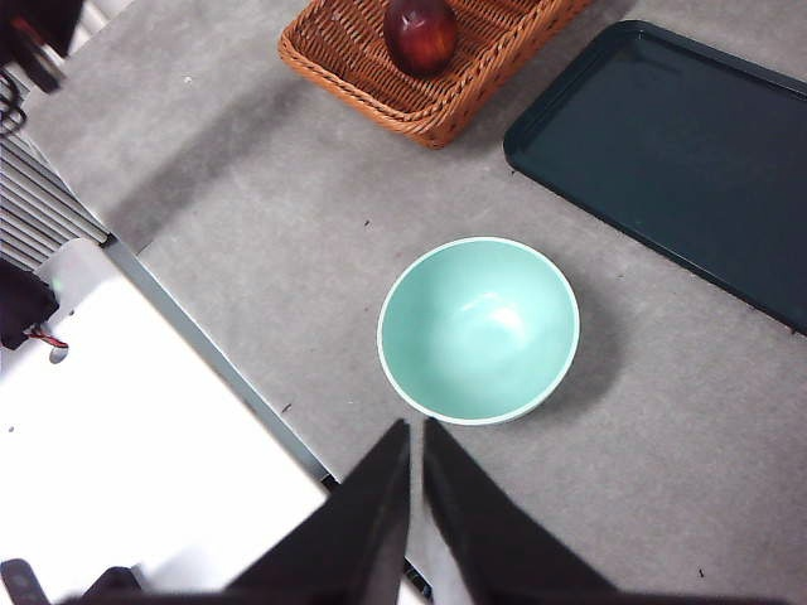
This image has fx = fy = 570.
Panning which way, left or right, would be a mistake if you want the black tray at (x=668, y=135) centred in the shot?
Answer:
left
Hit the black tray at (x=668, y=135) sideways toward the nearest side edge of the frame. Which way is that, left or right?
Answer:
right
